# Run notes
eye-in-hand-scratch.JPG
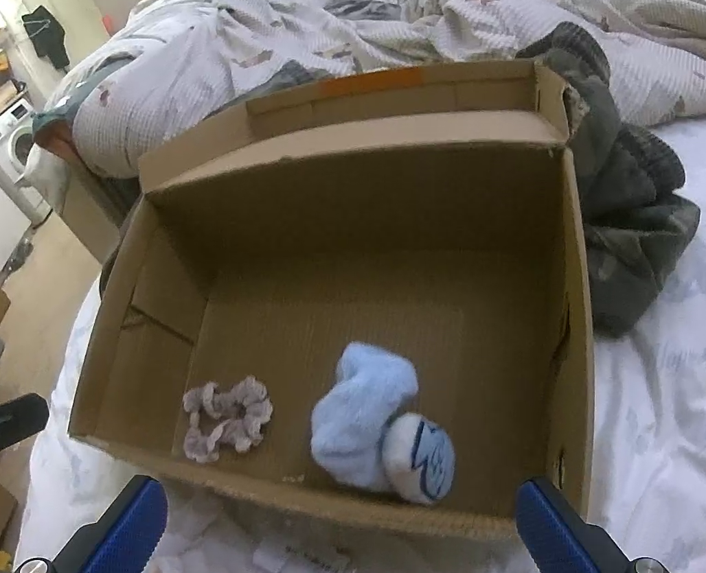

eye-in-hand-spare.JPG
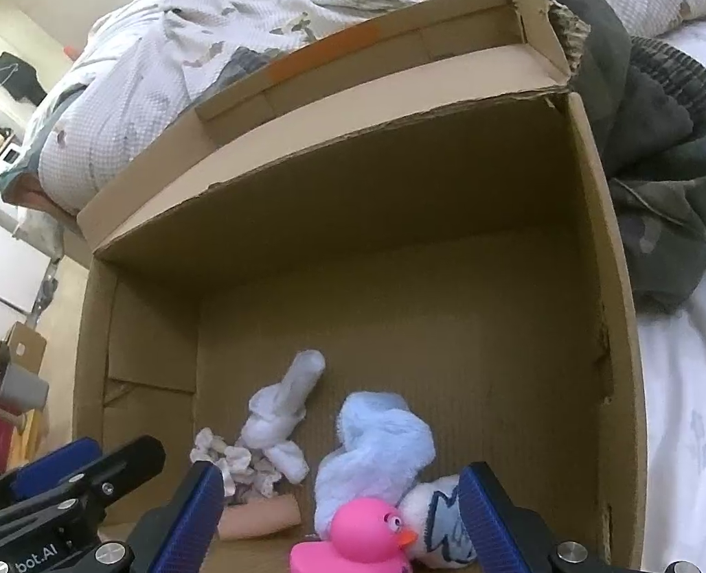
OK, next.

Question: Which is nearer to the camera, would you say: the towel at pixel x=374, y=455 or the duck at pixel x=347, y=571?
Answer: The duck.

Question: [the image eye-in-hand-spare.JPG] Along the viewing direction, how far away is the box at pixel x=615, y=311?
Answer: 10.8 cm.

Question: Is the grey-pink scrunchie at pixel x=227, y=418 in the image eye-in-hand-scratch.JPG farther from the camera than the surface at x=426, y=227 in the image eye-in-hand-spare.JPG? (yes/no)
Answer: Yes.

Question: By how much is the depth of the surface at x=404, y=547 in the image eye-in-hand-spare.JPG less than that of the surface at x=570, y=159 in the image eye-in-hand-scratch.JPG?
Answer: 5.2 cm.

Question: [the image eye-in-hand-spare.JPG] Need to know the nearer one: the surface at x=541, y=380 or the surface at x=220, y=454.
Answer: The surface at x=541, y=380.

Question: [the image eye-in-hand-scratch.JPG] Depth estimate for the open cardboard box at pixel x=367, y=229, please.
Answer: 29.1 cm.

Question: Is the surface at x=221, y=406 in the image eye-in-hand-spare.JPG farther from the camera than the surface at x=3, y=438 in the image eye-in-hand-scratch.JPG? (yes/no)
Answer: Yes.

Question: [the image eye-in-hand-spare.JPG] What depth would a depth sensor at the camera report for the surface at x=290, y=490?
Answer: 22.9 cm.

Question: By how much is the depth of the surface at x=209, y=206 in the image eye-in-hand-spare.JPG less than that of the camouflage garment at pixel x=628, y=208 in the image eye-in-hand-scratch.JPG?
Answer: 4.8 cm.

